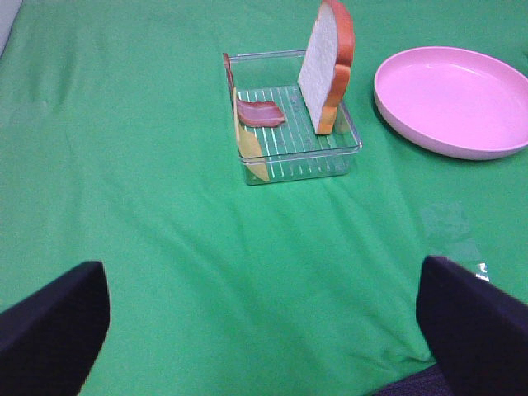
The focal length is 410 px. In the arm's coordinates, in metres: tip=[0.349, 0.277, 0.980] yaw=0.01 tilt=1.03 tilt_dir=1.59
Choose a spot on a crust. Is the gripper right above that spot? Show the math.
Crust: pixel (343, 20)
Where the gripper would land: below the picture
Offset right in the picture ≈ 0.088 m
Offset up in the picture ≈ 0.352 m
Picture right, in the arm's axes = (cos(yaw), sin(yaw)) = (cos(0.01), sin(0.01)) = (1.000, 0.010)
Picture up, in the arm's axes = (-sin(yaw), cos(yaw)) = (-0.010, 1.000)
Move = offset right × picture right + offset up × picture up = 0.088 × (1.000, 0.010) + 0.352 × (-0.010, 1.000) = (0.084, 0.353) m
Target = tip + move = (0.349, 0.277) + (0.084, 0.353) = (0.433, 0.630) m
Distance to move = √(0.084² + 0.353²) = 0.363 m
Lined up (within 0.02 m)? 0.363 ≥ 0.02, so no
